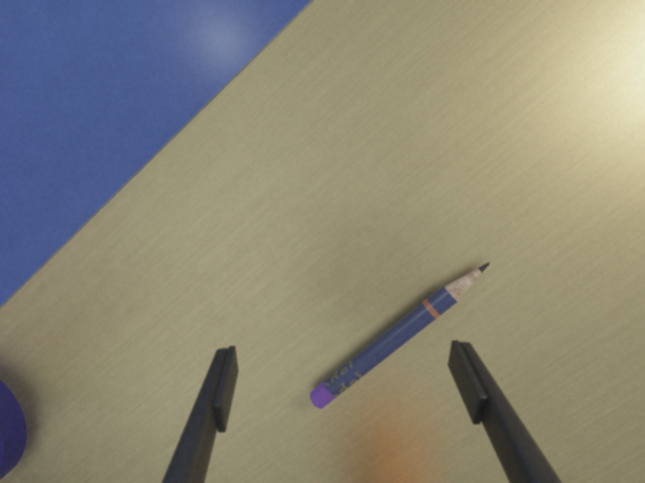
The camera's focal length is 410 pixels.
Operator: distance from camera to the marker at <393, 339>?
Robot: It's about 8.8 in away.
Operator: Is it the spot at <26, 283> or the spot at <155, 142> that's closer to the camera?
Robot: I'd say the spot at <26, 283>.
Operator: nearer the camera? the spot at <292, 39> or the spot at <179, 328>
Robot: The spot at <292, 39> is the nearer one.
